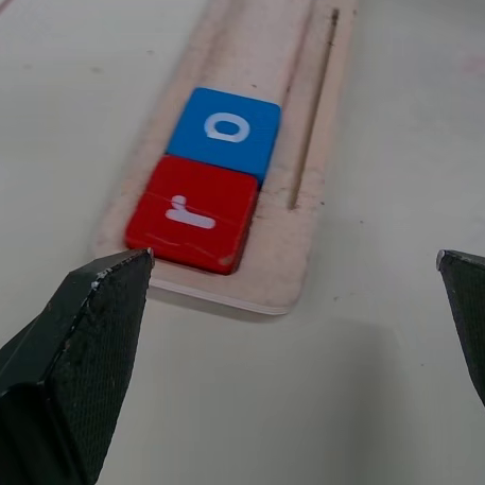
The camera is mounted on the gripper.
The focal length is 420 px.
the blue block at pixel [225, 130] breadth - 3.4 cm
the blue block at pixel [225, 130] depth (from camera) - 14.3 cm
